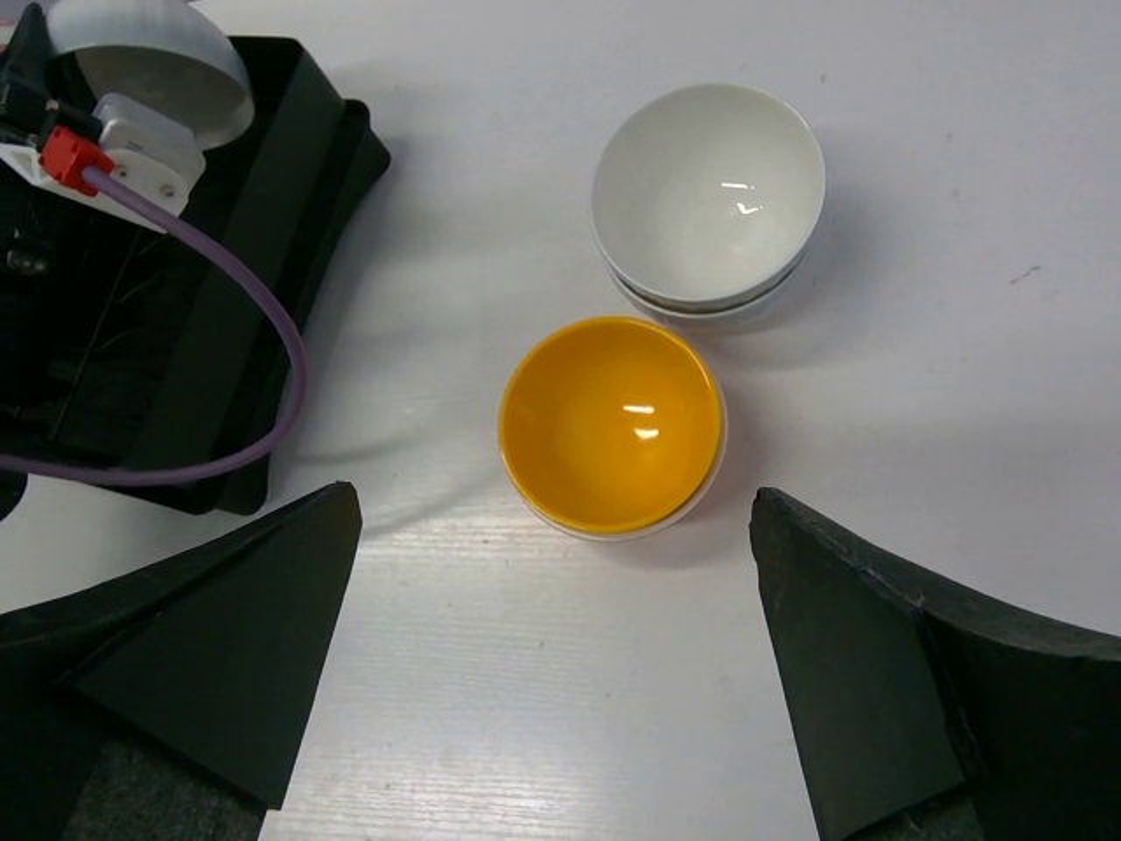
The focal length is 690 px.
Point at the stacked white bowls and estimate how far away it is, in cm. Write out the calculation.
Location: (710, 184)
Endpoints: (708, 84), (708, 318)
Size in the image = 318 - 84 = 234 px
Real size ≈ 11.8 cm
Distance = focal length × real size / size in the image = 690 × 11.8 / 234 = 34.8 cm
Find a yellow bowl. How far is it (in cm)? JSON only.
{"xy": [612, 423], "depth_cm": 37.9}
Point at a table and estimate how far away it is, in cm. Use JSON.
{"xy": [561, 719], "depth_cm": 37.1}
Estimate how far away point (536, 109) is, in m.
0.498
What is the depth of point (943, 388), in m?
0.376
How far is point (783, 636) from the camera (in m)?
0.125
